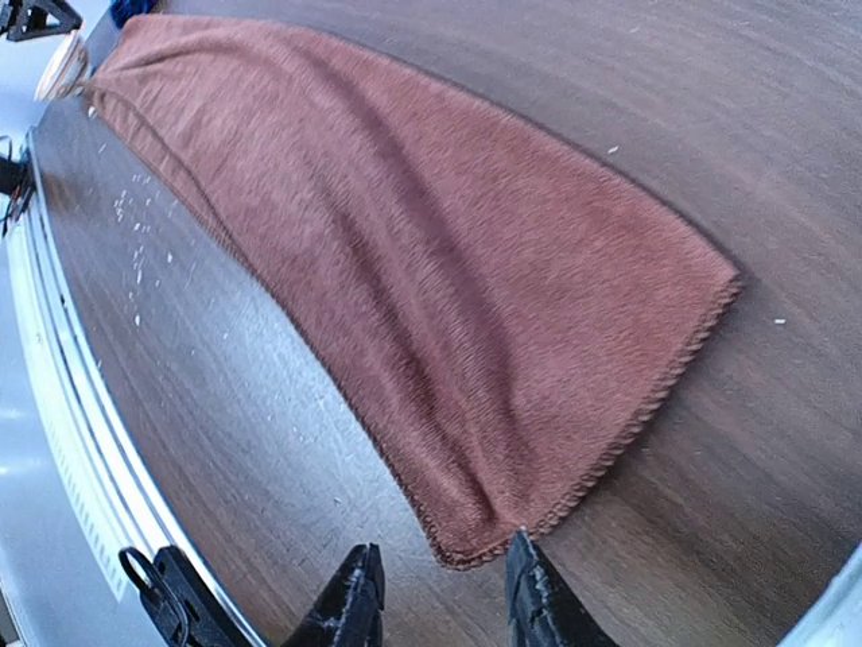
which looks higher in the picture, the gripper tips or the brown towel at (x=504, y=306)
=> the brown towel at (x=504, y=306)
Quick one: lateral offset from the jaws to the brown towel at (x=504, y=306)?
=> 0.024m right
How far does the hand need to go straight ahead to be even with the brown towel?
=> 0.101m
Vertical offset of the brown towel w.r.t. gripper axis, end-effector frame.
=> 0.021m up
